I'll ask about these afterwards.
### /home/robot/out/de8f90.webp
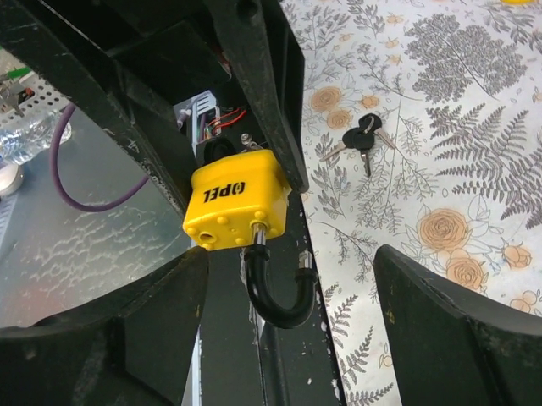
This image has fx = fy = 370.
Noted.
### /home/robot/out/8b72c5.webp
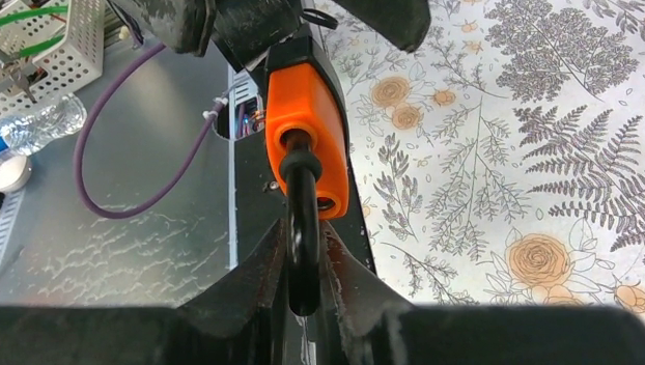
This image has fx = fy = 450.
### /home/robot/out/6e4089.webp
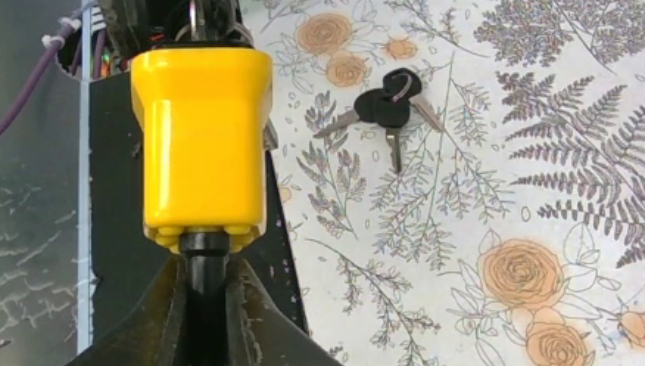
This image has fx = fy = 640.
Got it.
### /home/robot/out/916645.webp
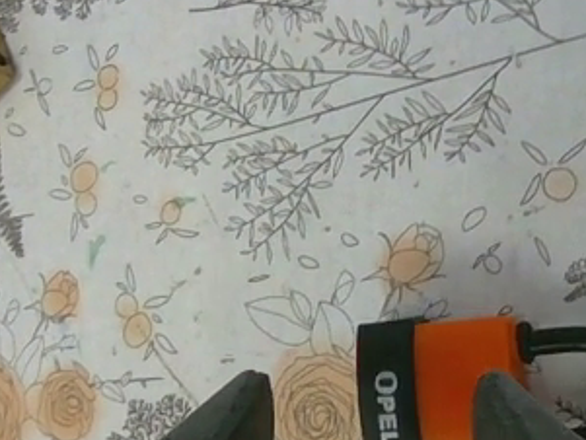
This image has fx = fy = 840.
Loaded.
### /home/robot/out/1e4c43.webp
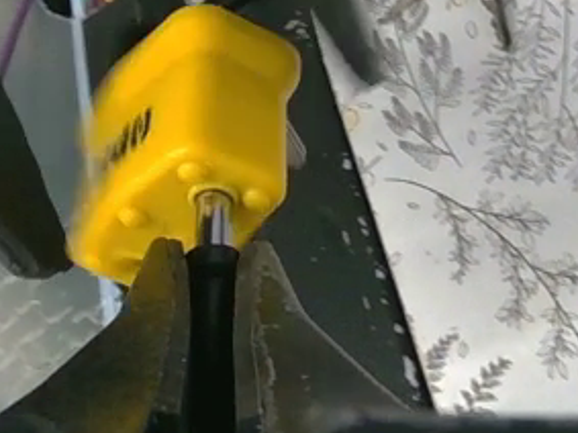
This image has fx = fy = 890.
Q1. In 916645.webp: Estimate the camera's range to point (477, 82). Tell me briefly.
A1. Maybe 9.4 inches.

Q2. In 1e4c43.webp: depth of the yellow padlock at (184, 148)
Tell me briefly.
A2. It's about 5.7 inches away.

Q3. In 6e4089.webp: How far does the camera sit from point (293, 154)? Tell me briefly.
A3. Roughly 16.1 inches.

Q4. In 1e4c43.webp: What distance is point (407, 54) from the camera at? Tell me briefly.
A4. The depth is 14.3 inches.

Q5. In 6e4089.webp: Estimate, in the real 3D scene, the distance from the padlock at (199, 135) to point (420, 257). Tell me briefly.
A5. roughly 10.2 inches

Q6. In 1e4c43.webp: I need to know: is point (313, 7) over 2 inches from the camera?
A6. Yes.

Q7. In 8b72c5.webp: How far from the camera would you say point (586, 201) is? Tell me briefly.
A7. The depth is 12.9 inches.

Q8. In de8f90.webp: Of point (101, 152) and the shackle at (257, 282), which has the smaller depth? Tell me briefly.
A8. It's the shackle at (257, 282).

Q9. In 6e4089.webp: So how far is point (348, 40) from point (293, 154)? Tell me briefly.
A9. That's roughly 4.0 inches.

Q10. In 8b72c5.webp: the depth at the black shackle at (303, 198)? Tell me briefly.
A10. I'd estimate 4.3 inches.

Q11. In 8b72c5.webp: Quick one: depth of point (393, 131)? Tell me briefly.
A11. Its depth is about 16.8 inches.

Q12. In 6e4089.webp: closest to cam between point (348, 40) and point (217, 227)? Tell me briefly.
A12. The nearer one is point (217, 227).

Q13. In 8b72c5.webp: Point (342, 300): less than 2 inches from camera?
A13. No.

